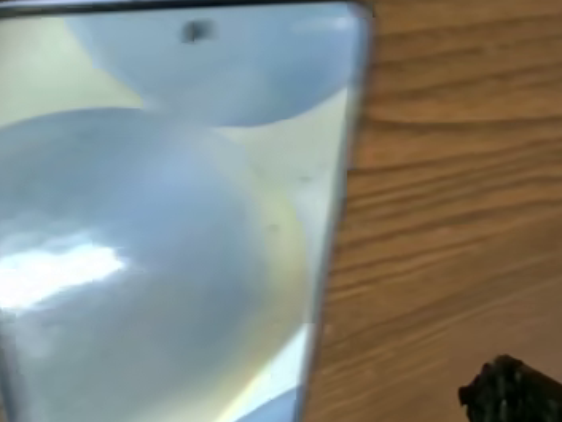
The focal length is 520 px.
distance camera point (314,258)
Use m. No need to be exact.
0.13
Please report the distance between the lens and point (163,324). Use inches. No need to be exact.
4
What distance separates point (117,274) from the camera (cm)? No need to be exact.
9
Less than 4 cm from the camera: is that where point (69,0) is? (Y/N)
N
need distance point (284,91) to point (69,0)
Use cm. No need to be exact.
4
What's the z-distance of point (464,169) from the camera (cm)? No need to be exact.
15
